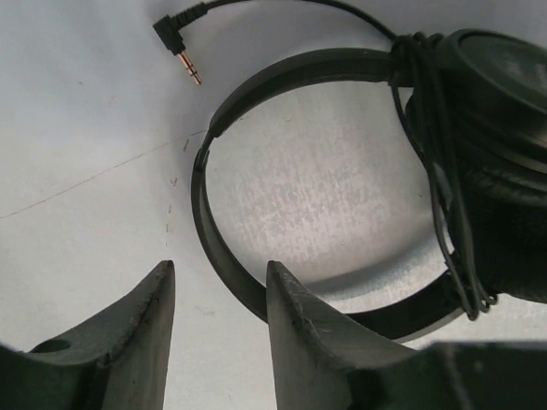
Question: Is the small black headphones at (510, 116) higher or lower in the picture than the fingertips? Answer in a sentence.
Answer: The small black headphones at (510, 116) is higher in the picture.

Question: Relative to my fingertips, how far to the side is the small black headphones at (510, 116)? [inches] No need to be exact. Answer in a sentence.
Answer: The off-center distance of the small black headphones at (510, 116) from the gripper centerline is 4 inches right.

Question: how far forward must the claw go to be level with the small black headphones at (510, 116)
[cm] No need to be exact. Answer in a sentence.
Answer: Projected onto the approach axis, the distance from the fingertips to the small black headphones at (510, 116) comes to 2 centimetres.

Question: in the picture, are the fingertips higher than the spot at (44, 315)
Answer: Yes.

